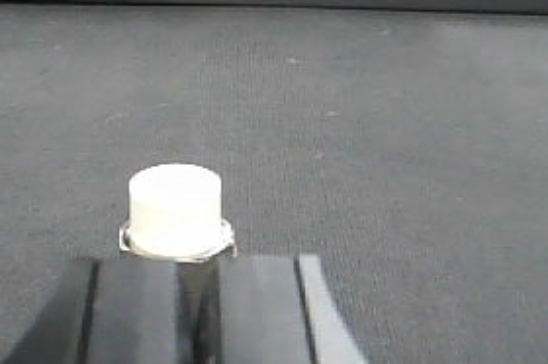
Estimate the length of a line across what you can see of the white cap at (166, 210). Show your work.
Real size ≈ 3.4 cm
Edge pixels: (127, 206), (224, 217)
Size in the image = sqrt((224 - 127)^2 + (217 - 206)^2) = 98 px
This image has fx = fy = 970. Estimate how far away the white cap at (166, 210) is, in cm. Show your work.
Distance from the camera = focal length * real size / size in the image = 970 * 3.4 / 98 = 33.7 cm
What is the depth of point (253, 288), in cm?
9.8
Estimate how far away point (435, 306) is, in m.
0.422
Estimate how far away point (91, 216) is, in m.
0.501
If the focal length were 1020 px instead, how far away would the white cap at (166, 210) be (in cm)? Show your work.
Distance from the camera = focal length * real size / size in the image = 1020 * 3.4 / 98 = 35.4 cm
